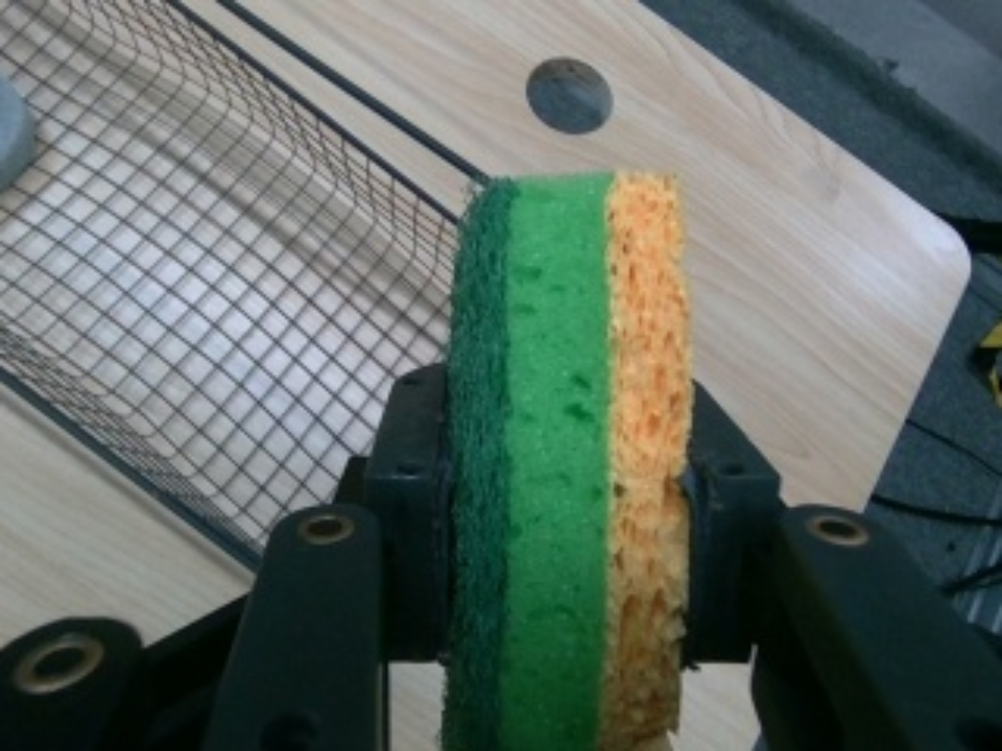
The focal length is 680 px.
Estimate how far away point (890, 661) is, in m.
0.053
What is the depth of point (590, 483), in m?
0.071
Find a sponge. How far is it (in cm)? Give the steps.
Pixel: (571, 383)
Opposite edges: (456, 461), (682, 465)
Span in pixels = sqrt((682 - 456)^2 + (465 - 461)^2) = 226 px
Actual span: about 2.5 cm
Depth = focal length * actual span / span in pixels = 680 * 2.5 / 226 = 7.5 cm
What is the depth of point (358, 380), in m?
0.312
